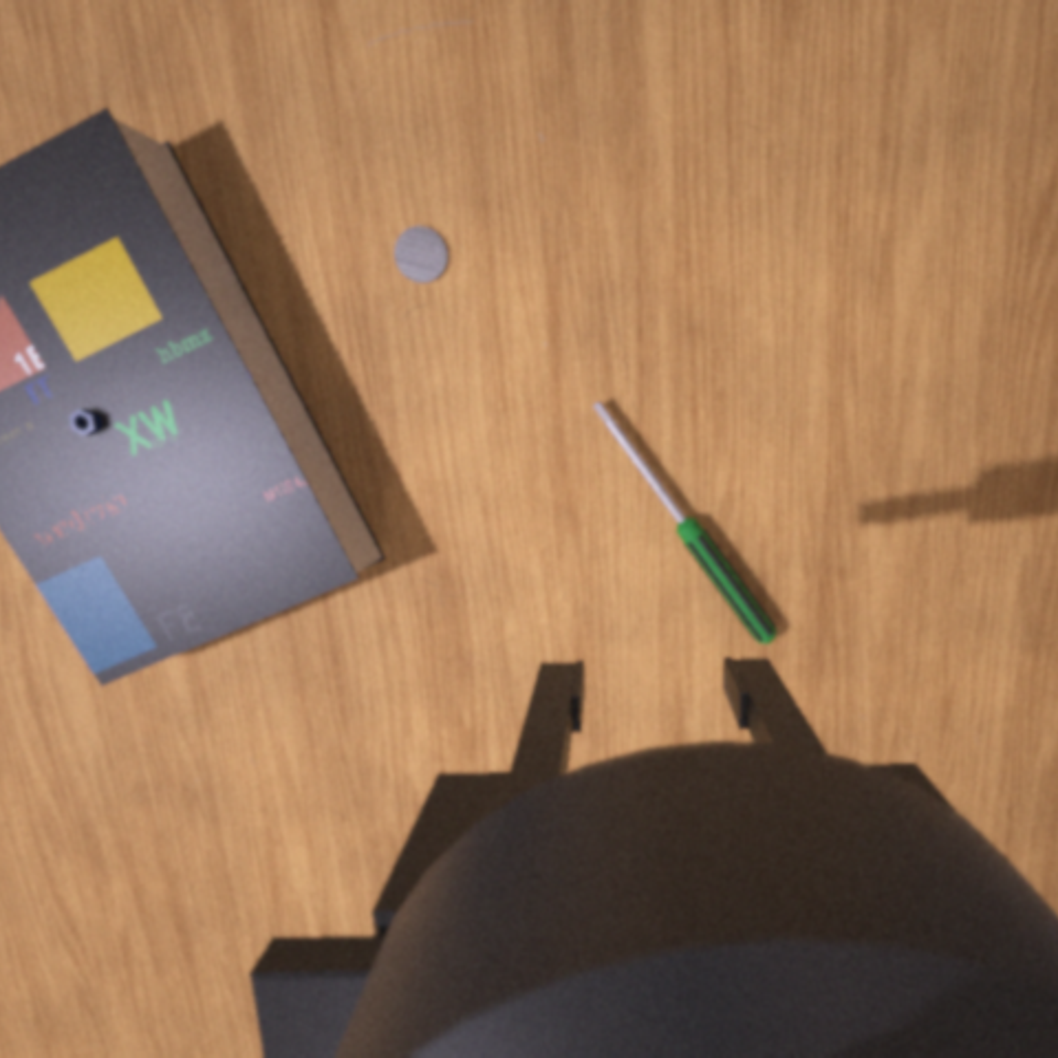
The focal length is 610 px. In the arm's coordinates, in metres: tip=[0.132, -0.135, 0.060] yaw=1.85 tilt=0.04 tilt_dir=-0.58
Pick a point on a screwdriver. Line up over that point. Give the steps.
Screwdriver: at (704, 549)
Where the gripper would land: (644, 547)
Offset right in the picture ≈ 0.030 m
Offset up in the picture ≈ 0.002 m
Picture right, in the arm's axes = (cos(yaw), sin(yaw)) = (cos(1.85), sin(1.85)) = (-0.276, 0.961)
Picture up, in the arm's axes = (-sin(yaw), cos(yaw)) = (-0.961, -0.276)
Move = offset right * picture right + offset up * picture up = 0.030 * (-0.276, 0.961) + 0.002 * (-0.961, -0.276) = (-0.010, 0.028) m
New position = tip + move = (0.132, -0.135) + (-0.010, 0.028) = (0.122, -0.107) m
Distance to move = sqrt((-0.010)^2 + 0.028^2) = 0.030 m
Lined up before moving (within 0.02 m)? 0.030 >= 0.02, so no
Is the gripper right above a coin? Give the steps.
Coin: at (422, 254)
Where the gripper would land: (644, 547)
Offset right in the picture ≈ -0.099 m
Offset up in the picture ≈ 0.141 m
Picture right, in the arm's axes = (cos(yaw), sin(yaw)) = (cos(1.85), sin(1.85)) = (-0.276, 0.961)
Picture up, in the arm's axes = (-sin(yaw), cos(yaw)) = (-0.961, -0.276)
Move = offset right * picture right + offset up * picture up = -0.099 * (-0.276, 0.961) + 0.141 * (-0.961, -0.276) = (-0.108, -0.134) m
New position = tip + move = (0.132, -0.135) + (-0.108, -0.134) = (0.024, -0.269) m
Distance to move = sqrt((-0.108)^2 + (-0.134)^2) = 0.172 m
Lined up (within 0.02 m)? 0.172 >= 0.02, so no
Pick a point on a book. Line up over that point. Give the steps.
Book: at (168, 380)
Where the gripper would land: (644, 547)
Offset right in the picture ≈ -0.204 m
Offset up in the picture ≈ 0.087 m
Picture right, in the arm's axes = (cos(yaw), sin(yaw)) = (cos(1.85), sin(1.85)) = (-0.276, 0.961)
Picture up, in the arm's axes = (-sin(yaw), cos(yaw)) = (-0.961, -0.276)
Move = offset right * picture right + offset up * picture up = -0.204 * (-0.276, 0.961) + 0.087 * (-0.961, -0.276) = (-0.027, -0.220) m
New position = tip + move = (0.132, -0.135) + (-0.027, -0.220) = (0.105, -0.355) m
Distance to move = sqrt((-0.027)^2 + (-0.220)^2) = 0.222 m
Lined up before moving (within 0.02 m)? 0.222 >= 0.02, so no
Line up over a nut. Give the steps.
Nut: at (80, 424)
Where the gripper would land: (644, 547)
Offset right in the picture ≈ -0.244 m
Offset up in the picture ≈ 0.069 m
Picture right, in the arm's axes = (cos(yaw), sin(yaw)) = (cos(1.85), sin(1.85)) = (-0.276, 0.961)
Picture up, in the arm's axes = (-sin(yaw), cos(yaw)) = (-0.961, -0.276)
Move = offset right * picture right + offset up * picture up = -0.244 * (-0.276, 0.961) + 0.069 * (-0.961, -0.276) = (0.001, -0.254) m
New position = tip + move = (0.132, -0.135) + (0.001, -0.254) = (0.133, -0.389) m
Distance to move = sqrt(0.001^2 + (-0.254)^2) = 0.254 m
Lined up before moving (within 0.02 m)? 0.254 >= 0.02, so no
